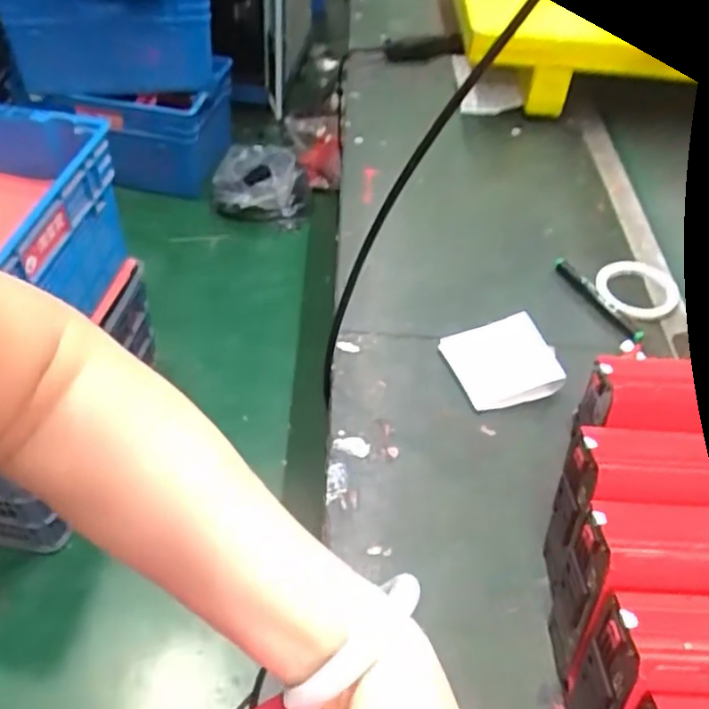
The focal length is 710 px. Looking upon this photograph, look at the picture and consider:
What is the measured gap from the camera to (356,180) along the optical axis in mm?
1063

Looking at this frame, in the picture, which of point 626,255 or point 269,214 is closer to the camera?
point 626,255

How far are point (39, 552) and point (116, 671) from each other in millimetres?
272

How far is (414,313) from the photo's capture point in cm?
82.0

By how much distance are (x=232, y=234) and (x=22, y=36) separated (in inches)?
25.87

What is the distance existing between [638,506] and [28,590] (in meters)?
1.19

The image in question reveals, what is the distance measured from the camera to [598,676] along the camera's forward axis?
0.48m

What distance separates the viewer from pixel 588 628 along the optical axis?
502 mm

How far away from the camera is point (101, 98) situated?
1.84m

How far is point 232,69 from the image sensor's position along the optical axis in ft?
6.31

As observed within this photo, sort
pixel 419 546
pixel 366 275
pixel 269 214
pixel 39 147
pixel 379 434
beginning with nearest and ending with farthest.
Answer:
pixel 419 546 < pixel 379 434 < pixel 366 275 < pixel 39 147 < pixel 269 214

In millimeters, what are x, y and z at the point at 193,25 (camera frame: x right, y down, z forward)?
(-370, -757, 1633)

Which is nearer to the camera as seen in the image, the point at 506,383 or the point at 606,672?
the point at 606,672

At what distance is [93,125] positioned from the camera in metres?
1.17

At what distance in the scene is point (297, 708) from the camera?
0.28 meters

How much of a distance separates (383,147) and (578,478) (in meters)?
0.69

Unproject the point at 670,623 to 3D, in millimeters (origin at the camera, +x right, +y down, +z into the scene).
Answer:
(201, 171, 452)

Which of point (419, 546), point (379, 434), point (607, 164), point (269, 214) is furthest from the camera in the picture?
point (269, 214)

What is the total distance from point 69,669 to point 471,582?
0.98 m

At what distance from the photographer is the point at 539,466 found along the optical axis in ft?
2.31

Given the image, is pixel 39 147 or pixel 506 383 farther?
pixel 39 147

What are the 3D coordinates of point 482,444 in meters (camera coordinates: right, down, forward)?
(0.128, 0.090, 0.710)

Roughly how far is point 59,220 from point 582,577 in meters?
0.94
